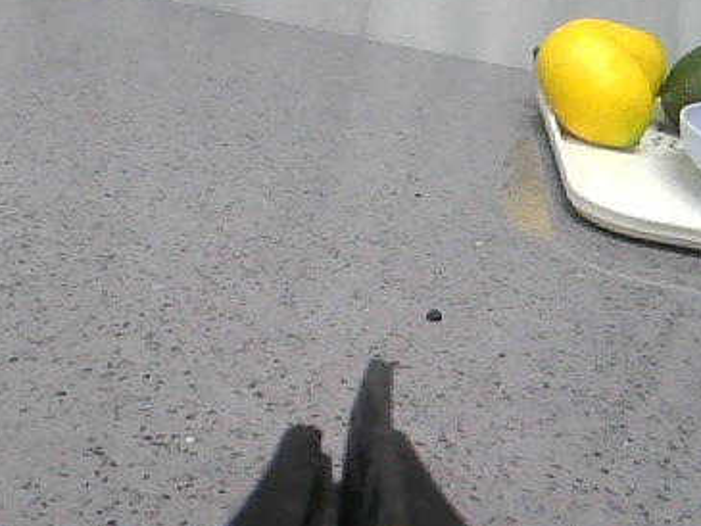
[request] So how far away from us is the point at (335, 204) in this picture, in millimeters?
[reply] Approximately 421 mm.
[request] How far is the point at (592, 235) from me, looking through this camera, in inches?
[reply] Approximately 17.2 in.
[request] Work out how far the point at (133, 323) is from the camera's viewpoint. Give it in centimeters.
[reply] Approximately 29.8 cm.
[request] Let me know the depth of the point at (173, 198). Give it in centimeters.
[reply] Approximately 39.7 cm.
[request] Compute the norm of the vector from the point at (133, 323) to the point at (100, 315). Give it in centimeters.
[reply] Approximately 1.1 cm.
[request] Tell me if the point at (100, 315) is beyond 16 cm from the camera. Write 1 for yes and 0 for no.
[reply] 1
